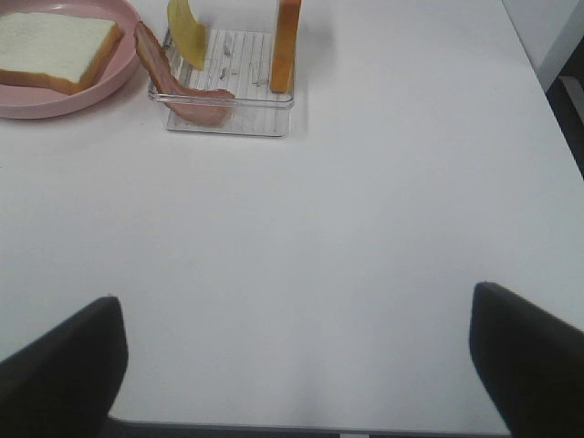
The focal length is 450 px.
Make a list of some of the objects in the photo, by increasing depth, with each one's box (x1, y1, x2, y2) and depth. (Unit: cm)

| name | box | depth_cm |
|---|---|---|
| bacon strip | [134, 21, 235, 127] | 41.1 |
| pink plate | [0, 0, 140, 119] | 45.1 |
| bread slice | [0, 12, 122, 95] | 46.4 |
| clear plastic tray | [148, 28, 294, 137] | 51.7 |

